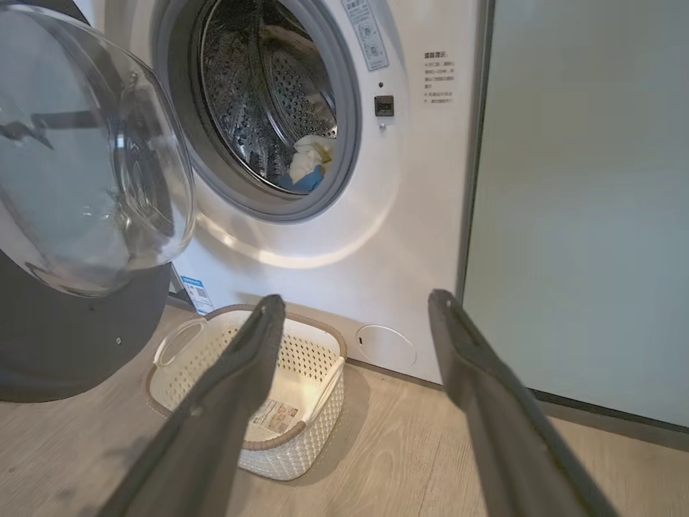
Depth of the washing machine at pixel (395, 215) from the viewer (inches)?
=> 17 in
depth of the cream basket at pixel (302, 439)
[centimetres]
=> 46 cm
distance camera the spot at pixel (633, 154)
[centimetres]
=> 30 cm
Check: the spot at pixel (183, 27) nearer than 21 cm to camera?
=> no
